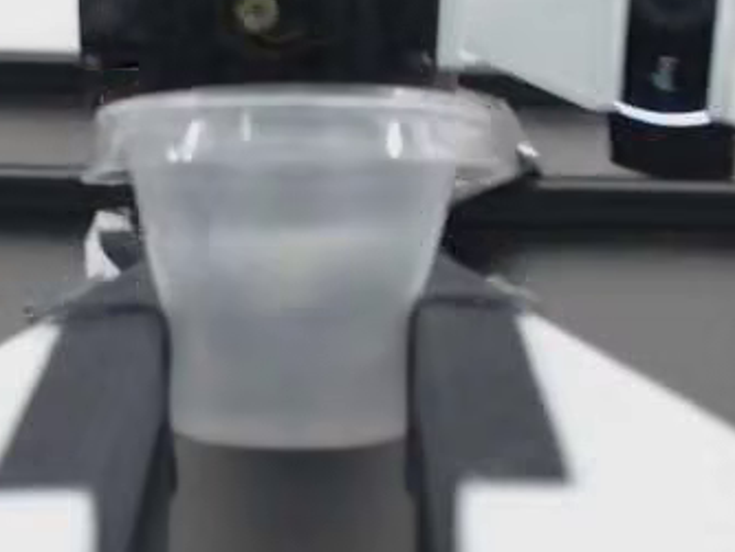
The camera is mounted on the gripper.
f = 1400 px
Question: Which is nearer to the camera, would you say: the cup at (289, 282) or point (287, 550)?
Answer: the cup at (289, 282)

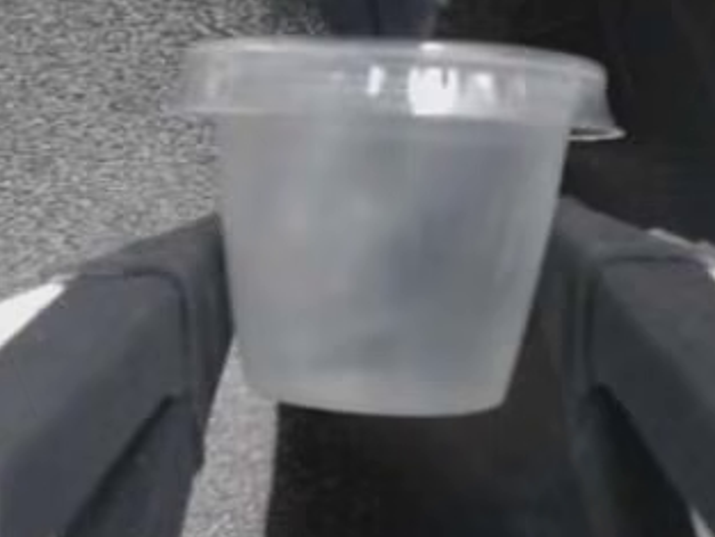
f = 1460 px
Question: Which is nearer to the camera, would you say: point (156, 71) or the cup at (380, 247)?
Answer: the cup at (380, 247)

